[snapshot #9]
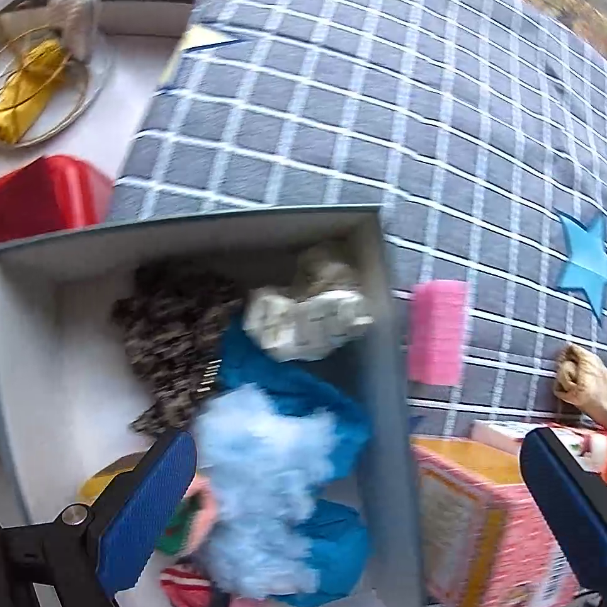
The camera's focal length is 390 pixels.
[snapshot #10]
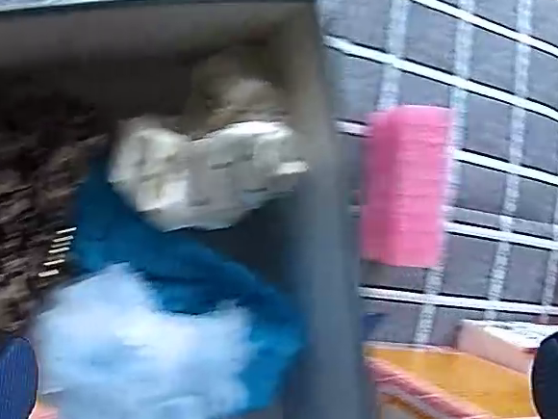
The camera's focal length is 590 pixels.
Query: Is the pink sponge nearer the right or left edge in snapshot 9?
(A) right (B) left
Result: A
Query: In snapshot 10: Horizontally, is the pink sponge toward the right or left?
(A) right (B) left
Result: A
